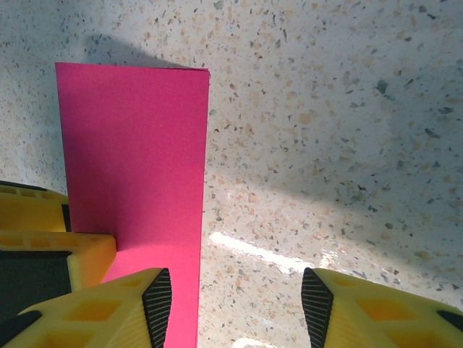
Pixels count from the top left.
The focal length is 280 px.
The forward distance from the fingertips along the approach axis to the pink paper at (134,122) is 3 in.
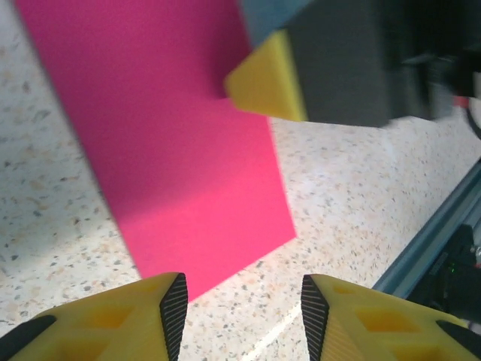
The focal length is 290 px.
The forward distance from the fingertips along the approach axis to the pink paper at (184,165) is 3 in.
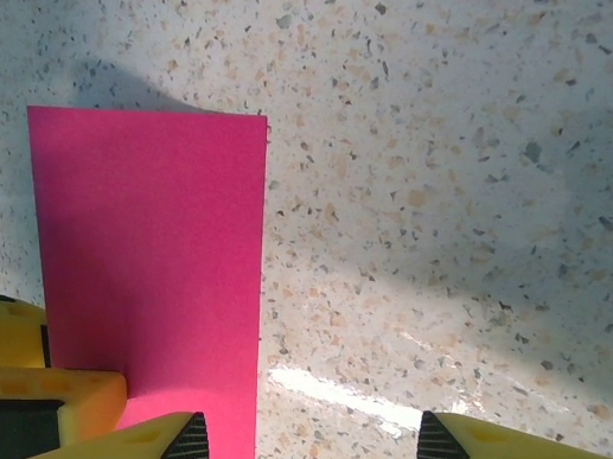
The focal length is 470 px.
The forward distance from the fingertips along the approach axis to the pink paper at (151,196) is 3 in.
